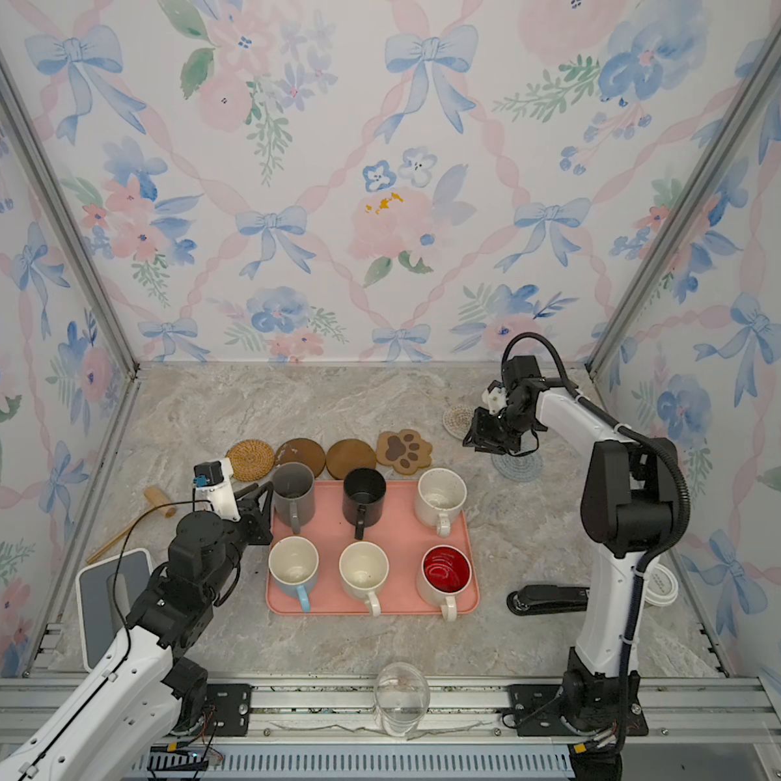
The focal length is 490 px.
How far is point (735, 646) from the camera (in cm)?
83.4
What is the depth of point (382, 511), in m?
0.967
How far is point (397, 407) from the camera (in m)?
1.152
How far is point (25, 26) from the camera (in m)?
0.726
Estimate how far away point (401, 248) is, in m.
1.025
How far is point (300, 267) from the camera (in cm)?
106.1
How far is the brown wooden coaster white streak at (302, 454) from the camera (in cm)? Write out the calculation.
Physical size ≈ 11.3 cm
Opposite edges: (278, 446), (327, 463)
Size in pixels = √((327 - 278)² + (463 - 446)²) = 52 px
Depth = focal length · physical size / size in pixels = 490 · 11.3 / 52 = 106.5 cm
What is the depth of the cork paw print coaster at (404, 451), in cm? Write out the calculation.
Physical size ≈ 12.0 cm
Opposite edges: (376, 451), (431, 451)
Size in pixels = 431 - 376 = 55 px
Depth = focal length · physical size / size in pixels = 490 · 12.0 / 55 = 106.9 cm
